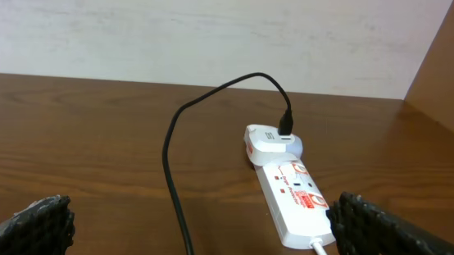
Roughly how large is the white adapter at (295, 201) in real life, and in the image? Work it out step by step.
Actual span ≈ 16.3 cm
Opposite edges: (267, 126), (313, 247)
Span in pixels = √((313 - 267)² + (247 - 126)²) = 129 px
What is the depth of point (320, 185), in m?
0.362
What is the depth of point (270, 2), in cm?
54.1
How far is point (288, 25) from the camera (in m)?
0.566
